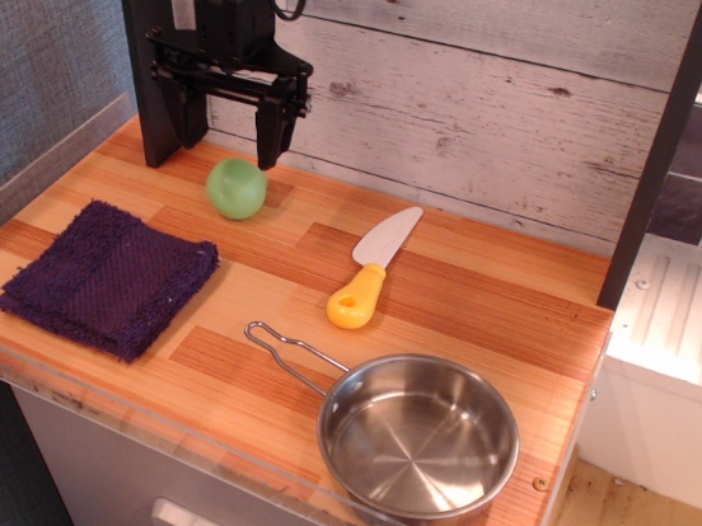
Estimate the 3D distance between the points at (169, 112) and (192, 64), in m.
0.032
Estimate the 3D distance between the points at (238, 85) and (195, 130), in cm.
5.2
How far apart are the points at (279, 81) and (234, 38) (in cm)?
3.5
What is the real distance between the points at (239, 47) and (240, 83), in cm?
3.0
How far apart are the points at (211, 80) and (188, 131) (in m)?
0.041
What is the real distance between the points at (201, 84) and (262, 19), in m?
0.053
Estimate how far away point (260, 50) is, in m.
0.444
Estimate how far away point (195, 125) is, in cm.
48.7
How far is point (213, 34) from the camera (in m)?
0.426
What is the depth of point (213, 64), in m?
0.435
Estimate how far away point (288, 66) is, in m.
0.431
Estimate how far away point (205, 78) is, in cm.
45.6
